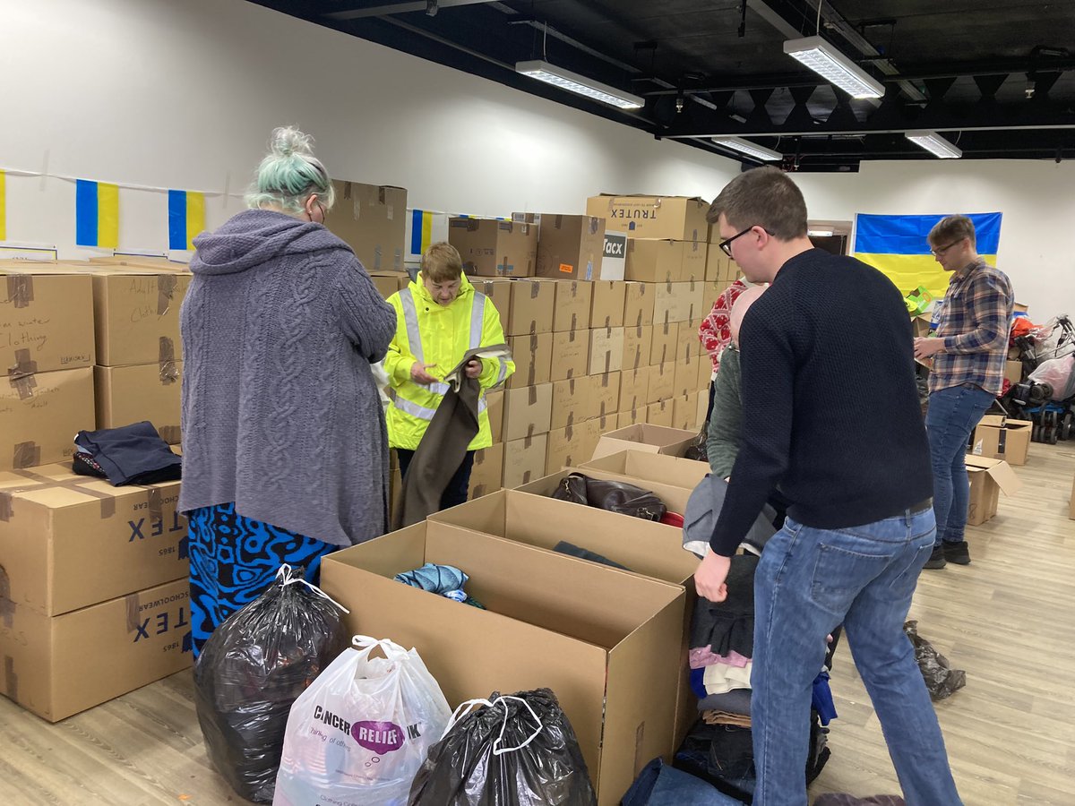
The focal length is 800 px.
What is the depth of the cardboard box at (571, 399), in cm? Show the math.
Edge pixels: (571, 378), (571, 425)
Actual size ≈ 28.9 cm
Apparent size = 425 - 378 = 47 px
Depth = focal length · actual size / apparent size = 800 · 28.9 / 47 = 491.9 cm
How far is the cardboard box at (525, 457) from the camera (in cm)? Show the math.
Edge pixels: (547, 434), (502, 486)
Actual size ≈ 40.0 cm
Apparent size = √((547 - 502)² + (486 - 434)²) = 69 px
Depth = focal length · actual size / apparent size = 800 · 40.0 / 69 = 463.8 cm
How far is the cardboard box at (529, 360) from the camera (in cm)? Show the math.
Edge pixels: (528, 335), (528, 386)
Actual size ≈ 28.7 cm
Apparent size = 386 - 335 = 51 px
Depth = focal length · actual size / apparent size = 800 · 28.7 / 51 = 450.2 cm
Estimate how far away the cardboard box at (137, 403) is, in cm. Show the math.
Edge pixels: (95, 403), (180, 403)
Actual size ≈ 27.2 cm
Apparent size = 180 - 95 = 85 px
Depth = focal length · actual size / apparent size = 800 · 27.2 / 85 = 256.0 cm
